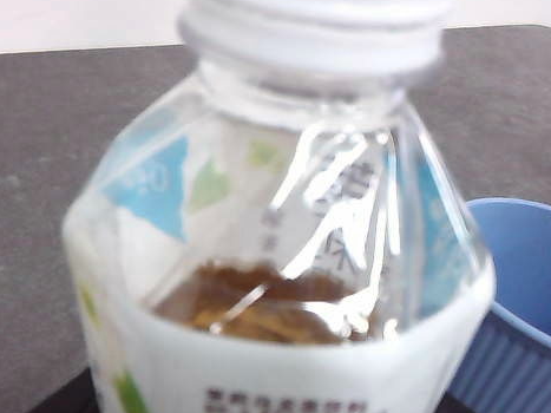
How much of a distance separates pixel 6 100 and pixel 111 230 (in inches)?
13.56

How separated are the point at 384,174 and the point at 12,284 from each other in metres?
0.213

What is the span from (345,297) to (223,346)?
2.14 inches

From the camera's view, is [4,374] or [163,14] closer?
[4,374]

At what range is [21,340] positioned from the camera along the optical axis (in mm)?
252

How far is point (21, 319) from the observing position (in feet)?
0.860

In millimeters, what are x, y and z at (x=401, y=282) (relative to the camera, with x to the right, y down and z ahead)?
(29, 17, 123)

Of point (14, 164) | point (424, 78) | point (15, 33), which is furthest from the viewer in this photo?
point (424, 78)

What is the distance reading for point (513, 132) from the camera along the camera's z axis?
1.789ft

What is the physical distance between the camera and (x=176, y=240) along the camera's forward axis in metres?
0.143

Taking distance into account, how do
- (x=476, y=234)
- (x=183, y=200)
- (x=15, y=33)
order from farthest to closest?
(x=15, y=33)
(x=183, y=200)
(x=476, y=234)

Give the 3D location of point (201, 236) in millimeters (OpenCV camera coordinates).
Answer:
(-20, 8, 141)

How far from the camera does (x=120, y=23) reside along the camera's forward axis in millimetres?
554

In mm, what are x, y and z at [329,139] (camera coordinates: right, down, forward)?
(18, -22, 179)

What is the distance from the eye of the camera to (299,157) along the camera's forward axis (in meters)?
0.168

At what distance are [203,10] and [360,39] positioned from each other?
0.365 feet

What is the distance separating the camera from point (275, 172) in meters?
0.168

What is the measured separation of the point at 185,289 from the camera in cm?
11.5

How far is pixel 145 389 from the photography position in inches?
2.60

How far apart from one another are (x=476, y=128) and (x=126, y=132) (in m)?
0.339

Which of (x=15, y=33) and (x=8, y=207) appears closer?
(x=8, y=207)

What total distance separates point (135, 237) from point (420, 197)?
85 millimetres

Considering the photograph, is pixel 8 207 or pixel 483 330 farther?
pixel 8 207
